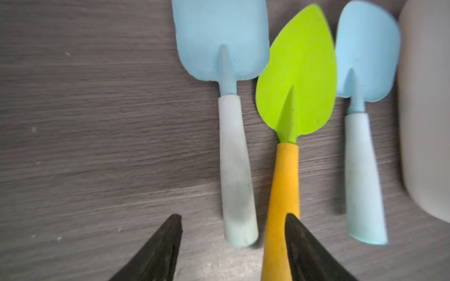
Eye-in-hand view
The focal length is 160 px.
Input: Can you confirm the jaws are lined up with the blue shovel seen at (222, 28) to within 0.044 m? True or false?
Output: false
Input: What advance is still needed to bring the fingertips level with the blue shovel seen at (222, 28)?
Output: 8.0 cm ahead.
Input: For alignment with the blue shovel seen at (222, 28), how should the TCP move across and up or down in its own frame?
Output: You'd move 0.5 cm to the left and 10.2 cm up.
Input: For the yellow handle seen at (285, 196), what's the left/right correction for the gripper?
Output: 4.1 cm to the right, roughly.
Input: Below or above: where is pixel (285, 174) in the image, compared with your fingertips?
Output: Pixel (285, 174) appears above the fingertips in the image.
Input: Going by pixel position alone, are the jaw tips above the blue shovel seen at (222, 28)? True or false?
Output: False.
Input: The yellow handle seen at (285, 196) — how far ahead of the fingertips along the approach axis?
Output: That'd be 2.2 cm.
